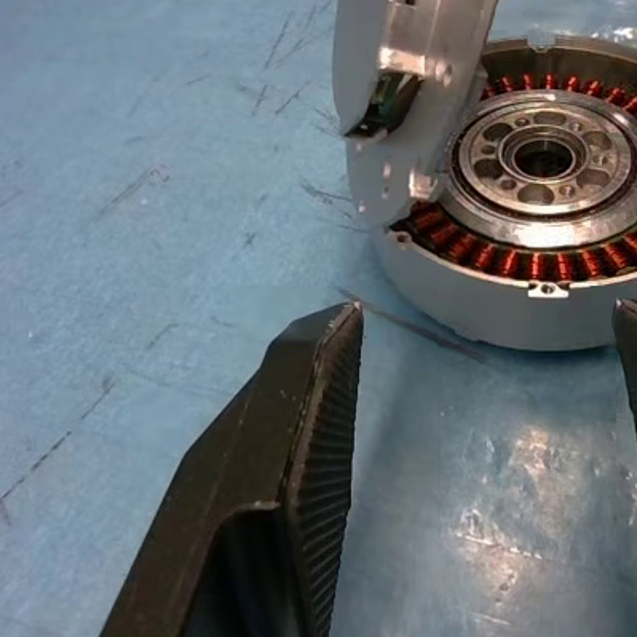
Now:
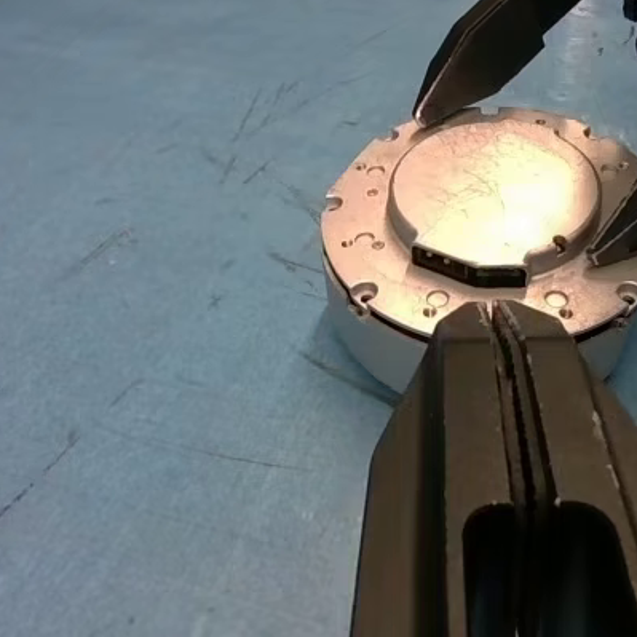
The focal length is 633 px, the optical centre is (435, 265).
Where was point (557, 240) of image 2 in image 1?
moved
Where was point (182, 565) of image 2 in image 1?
hidden
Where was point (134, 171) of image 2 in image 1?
[164, 106]
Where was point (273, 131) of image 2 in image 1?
[307, 56]
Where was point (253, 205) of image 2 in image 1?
[286, 134]
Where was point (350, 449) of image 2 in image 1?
[396, 392]
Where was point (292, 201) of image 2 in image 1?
[328, 129]
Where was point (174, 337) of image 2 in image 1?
[208, 277]
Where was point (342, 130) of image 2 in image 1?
hidden
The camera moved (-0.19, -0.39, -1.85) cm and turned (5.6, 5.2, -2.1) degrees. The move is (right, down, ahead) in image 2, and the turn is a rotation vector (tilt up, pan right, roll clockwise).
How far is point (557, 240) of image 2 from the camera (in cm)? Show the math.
Match in image 1: it moved, so can't triangulate
Depth by eye ≈ 15.4 cm
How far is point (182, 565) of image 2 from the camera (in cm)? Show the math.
Match in image 1: hidden, so can't triangulate
Depth by eye ≈ 13.8 cm
